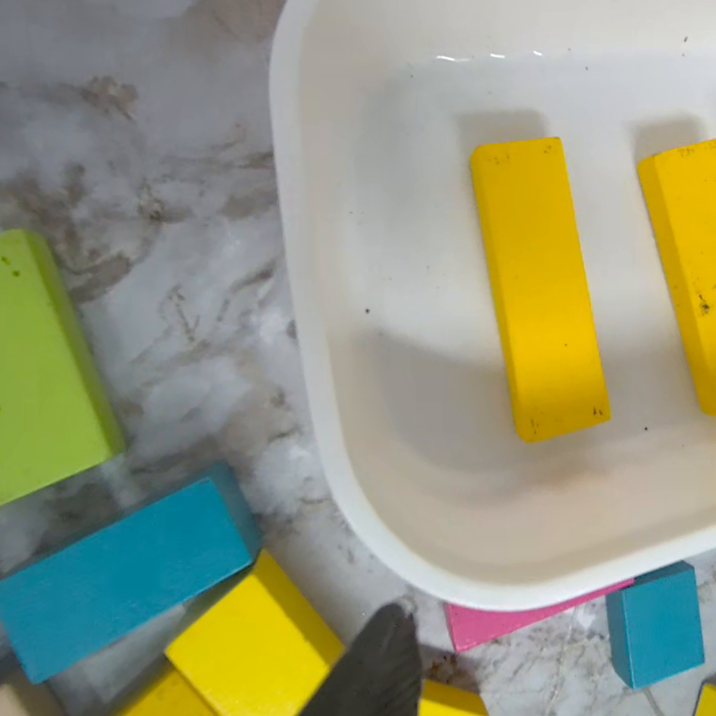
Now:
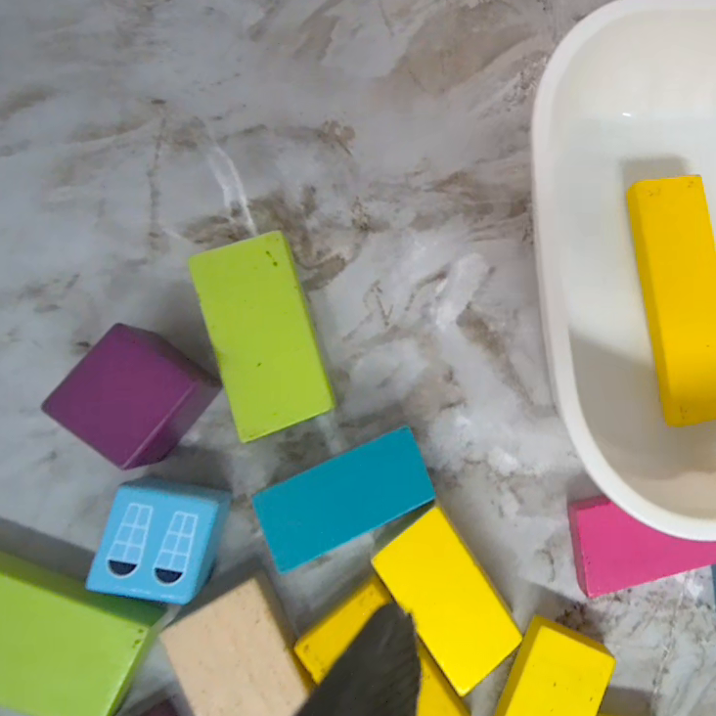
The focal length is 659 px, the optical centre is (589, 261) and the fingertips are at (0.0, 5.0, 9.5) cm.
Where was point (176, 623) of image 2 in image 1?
out of view
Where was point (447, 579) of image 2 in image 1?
[271, 659]
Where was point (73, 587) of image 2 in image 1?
out of view
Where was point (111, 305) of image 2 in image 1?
out of view
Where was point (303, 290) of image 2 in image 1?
[68, 302]
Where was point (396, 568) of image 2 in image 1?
[195, 654]
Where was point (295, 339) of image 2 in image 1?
[50, 372]
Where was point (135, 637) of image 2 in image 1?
out of view
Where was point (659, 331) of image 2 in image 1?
[507, 326]
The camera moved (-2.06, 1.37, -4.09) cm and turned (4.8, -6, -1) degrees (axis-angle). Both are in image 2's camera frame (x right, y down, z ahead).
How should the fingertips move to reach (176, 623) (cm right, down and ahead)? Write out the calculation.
In image 1: out of view, so can't triangulate
Estimated depth ≈ 19.5 cm
Right of the camera ≈ -12.2 cm
Down from the camera ≈ 10.0 cm
From the fingertips = (right, down, depth) − fingertips = (-12.2, 10.0, 19.5) − (0.0, 5.0, 9.5) = (-12.2, 5.0, 10.0) cm
Between the fingers? no
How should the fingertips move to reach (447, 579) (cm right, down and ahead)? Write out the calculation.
In image 1: (271, 659)
Lens distortion: small
With the camera's turn undone = (271, 659) rotated by (-4.8, 6, 1) degrees = (330, 713)
Shift in y = 713 − 579 = 134 px
Pixels from centre = 713 − 261 = 452 px
Depth = (focal length × move down − pixels from centre × move ahead) / shift = (659 × 1.37 − 452 × (-4.09)) / 134 = (902.83 − (-1848.68)) / 134 = 2751.51 / 134 = 20.5 cm
Right of the camera ≈ -4.4 cm
Down from the camera ≈ 9.2 cm
From the fingertips = (right, down, depth) − fingertips = (-4.4, 9.2, 20.5) − (0.0, 5.0, 9.5) = (-4.4, 4.2, 11.0) cm
Between the fingers? no
